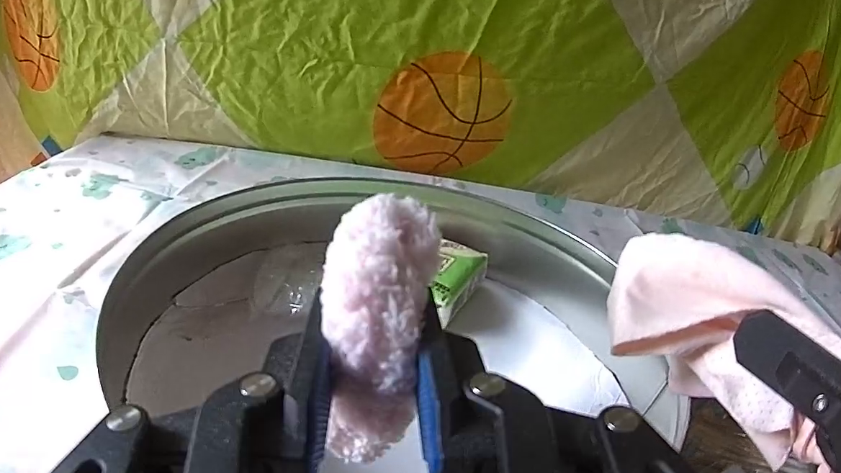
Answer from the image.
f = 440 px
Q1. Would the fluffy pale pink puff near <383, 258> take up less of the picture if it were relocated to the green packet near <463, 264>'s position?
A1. Yes

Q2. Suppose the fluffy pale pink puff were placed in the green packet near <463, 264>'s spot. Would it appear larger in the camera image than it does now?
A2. No

